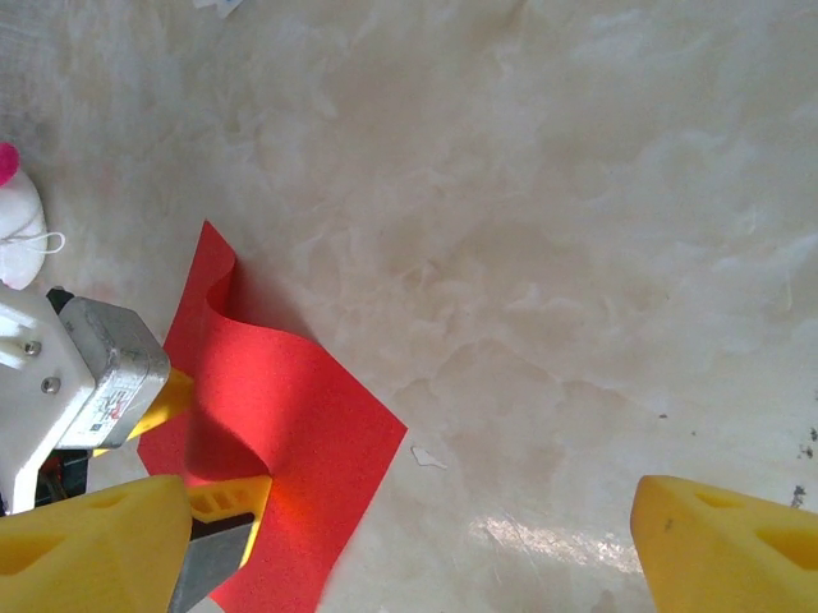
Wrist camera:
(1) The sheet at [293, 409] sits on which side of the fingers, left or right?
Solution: left
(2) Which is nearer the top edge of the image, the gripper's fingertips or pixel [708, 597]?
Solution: The gripper's fingertips.
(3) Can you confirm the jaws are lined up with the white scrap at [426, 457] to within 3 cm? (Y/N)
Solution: N.
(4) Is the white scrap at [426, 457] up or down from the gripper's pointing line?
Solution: down
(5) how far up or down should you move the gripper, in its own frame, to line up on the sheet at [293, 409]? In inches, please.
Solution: 2.9 down
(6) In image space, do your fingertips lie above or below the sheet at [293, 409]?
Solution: Below.
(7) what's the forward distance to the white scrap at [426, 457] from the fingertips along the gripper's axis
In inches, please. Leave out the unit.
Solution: 3.1
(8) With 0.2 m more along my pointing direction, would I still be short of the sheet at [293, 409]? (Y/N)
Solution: N.
